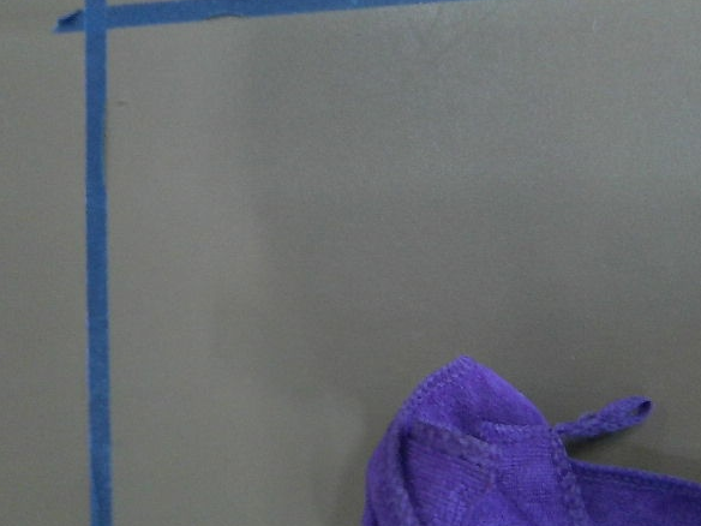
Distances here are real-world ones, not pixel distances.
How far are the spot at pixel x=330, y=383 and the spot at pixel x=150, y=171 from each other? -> 11.9 cm
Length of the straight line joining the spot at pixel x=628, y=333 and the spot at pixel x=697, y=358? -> 2.7 cm
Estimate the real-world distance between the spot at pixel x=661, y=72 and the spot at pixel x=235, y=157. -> 17.4 cm
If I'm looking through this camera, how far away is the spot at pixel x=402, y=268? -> 22.6 cm
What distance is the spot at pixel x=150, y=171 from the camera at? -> 24.2 cm
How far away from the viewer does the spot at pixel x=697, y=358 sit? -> 21.0 cm
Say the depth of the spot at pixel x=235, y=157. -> 23.7 cm
